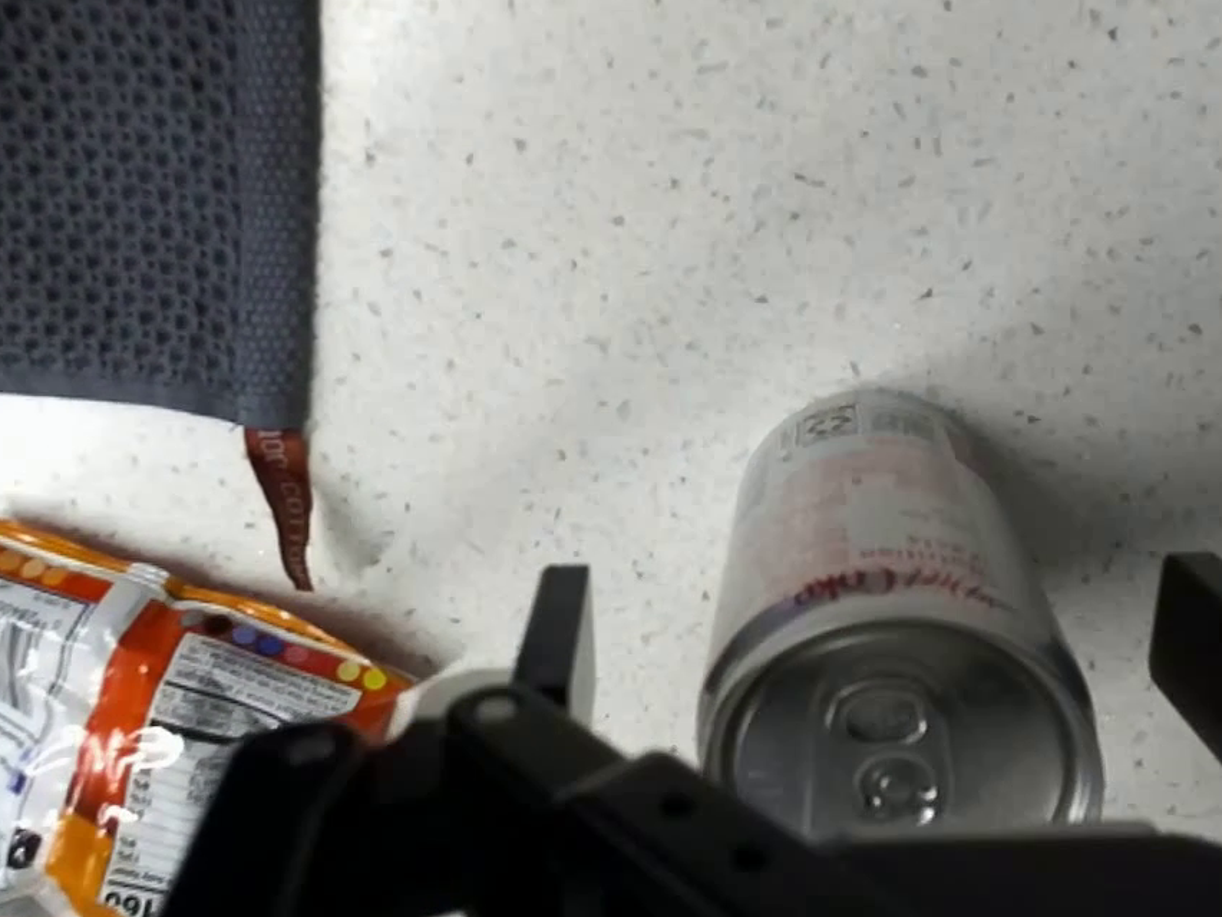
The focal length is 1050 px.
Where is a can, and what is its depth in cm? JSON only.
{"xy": [884, 551], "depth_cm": 14.6}
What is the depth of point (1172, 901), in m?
0.089
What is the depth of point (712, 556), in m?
0.240
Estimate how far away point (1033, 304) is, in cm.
21.2
